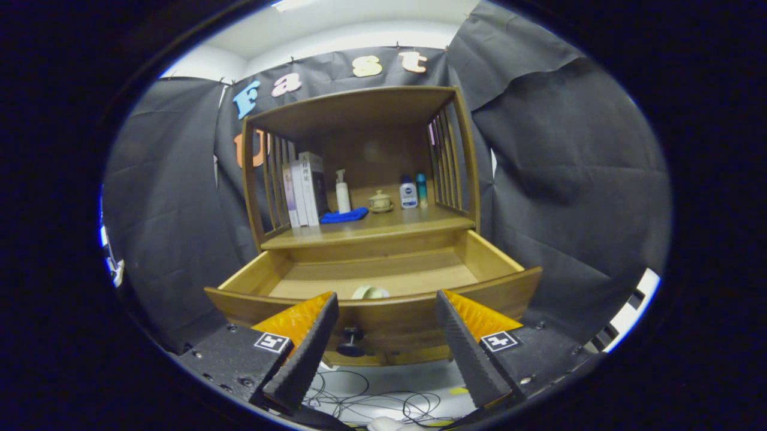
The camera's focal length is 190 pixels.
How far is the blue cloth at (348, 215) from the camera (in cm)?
64.7
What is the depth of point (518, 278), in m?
0.201
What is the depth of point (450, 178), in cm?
54.5
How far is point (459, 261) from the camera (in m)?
0.440
